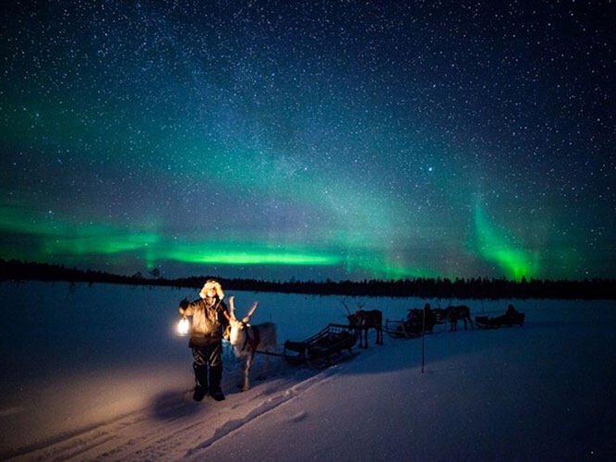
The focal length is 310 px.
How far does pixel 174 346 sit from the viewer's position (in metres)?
14.8

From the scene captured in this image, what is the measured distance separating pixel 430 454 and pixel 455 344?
9.56 meters

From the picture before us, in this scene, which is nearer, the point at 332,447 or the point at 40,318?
the point at 332,447

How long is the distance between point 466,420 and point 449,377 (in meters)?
2.47

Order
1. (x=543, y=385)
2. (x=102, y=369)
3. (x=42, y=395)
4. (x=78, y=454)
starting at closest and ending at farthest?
(x=78, y=454), (x=543, y=385), (x=42, y=395), (x=102, y=369)

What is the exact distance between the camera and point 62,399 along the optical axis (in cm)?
782

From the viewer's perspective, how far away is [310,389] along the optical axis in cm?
705

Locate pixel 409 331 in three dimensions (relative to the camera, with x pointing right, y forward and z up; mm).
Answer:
(5702, 17282, -5651)

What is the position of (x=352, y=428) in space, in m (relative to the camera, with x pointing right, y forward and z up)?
(0.69, 4.74, -3.02)

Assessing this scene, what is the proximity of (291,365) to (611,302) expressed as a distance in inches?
2629

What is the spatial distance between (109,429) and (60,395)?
3183 millimetres

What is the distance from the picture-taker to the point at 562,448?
3914 millimetres

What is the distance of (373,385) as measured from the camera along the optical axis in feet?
22.5

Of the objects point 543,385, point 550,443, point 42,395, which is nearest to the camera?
point 550,443

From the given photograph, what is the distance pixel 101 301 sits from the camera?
34.9 m

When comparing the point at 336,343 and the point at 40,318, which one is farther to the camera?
the point at 40,318

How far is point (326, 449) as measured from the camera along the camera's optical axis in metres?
4.18

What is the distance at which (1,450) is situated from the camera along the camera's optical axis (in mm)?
5383

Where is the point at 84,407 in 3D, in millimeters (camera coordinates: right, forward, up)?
(-5119, 7304, -4093)

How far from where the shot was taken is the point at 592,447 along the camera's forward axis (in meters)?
3.87

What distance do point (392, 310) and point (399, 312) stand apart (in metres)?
2.68

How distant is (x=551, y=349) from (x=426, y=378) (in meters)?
5.45

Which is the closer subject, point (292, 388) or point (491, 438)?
point (491, 438)
